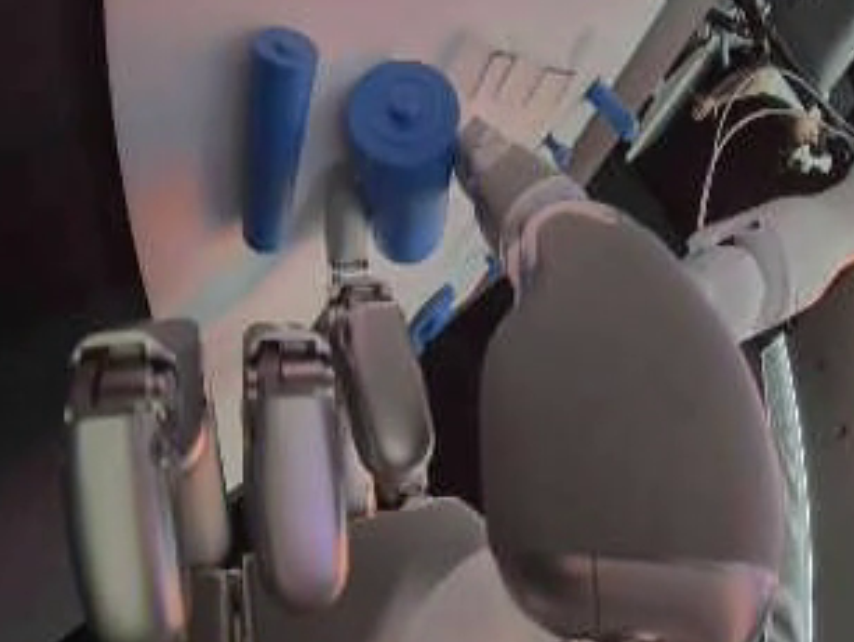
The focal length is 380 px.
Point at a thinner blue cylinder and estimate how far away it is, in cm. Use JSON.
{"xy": [283, 62], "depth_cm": 6.8}
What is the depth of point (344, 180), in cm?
12.7
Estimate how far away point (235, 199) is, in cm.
10.0
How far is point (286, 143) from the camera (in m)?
0.080
